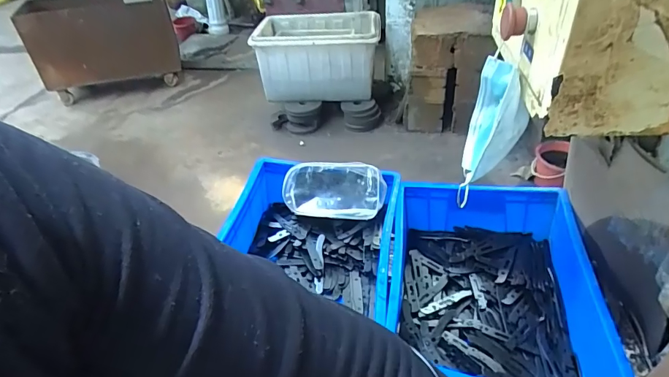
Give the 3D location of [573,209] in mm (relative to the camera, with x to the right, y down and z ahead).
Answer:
(409, 36, 713)

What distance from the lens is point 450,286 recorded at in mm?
746

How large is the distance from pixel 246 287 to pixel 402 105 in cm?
213.9

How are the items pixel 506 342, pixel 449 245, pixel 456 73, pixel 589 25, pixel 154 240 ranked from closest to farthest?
pixel 154 240 < pixel 589 25 < pixel 506 342 < pixel 449 245 < pixel 456 73

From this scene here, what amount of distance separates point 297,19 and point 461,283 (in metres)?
1.840

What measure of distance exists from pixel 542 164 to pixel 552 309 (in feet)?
4.429

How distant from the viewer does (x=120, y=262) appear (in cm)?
17.6

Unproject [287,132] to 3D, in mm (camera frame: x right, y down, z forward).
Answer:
(-269, -319, 2383)

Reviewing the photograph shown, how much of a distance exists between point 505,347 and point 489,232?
0.244 meters

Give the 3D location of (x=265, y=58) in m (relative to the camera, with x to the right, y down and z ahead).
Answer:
(-0.379, -0.715, 2.288)

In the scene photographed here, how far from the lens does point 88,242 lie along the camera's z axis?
0.169 m

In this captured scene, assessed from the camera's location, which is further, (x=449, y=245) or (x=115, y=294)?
(x=449, y=245)

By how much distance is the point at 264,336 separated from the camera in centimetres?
21.2

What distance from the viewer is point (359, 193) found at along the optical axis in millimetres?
818

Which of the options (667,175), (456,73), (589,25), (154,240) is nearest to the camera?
(154,240)

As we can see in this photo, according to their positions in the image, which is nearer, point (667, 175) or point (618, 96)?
point (618, 96)

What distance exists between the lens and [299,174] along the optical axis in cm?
83.9

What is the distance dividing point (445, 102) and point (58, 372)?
83.32 inches

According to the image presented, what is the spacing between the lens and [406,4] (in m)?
2.209

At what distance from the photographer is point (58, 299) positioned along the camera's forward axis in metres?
0.154

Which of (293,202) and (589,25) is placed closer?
(589,25)

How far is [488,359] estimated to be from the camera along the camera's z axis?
2.064ft
